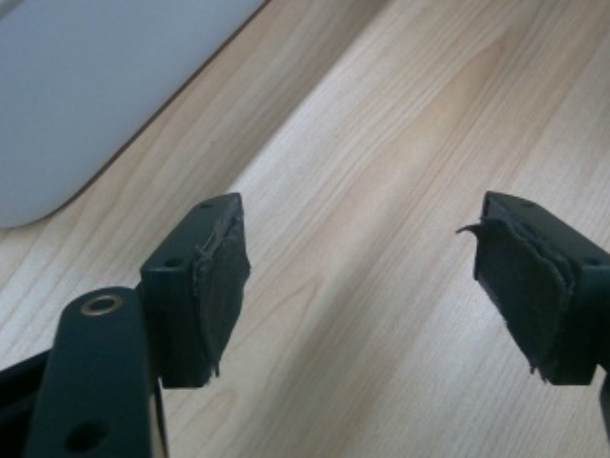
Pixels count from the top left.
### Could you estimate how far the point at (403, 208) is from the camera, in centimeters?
16.5 centimeters

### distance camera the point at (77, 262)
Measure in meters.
0.160 meters

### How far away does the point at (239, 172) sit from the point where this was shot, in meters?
0.170 meters

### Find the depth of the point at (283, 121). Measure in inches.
7.0 inches

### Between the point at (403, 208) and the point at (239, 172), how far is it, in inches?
2.7 inches

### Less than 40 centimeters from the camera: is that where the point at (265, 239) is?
Yes

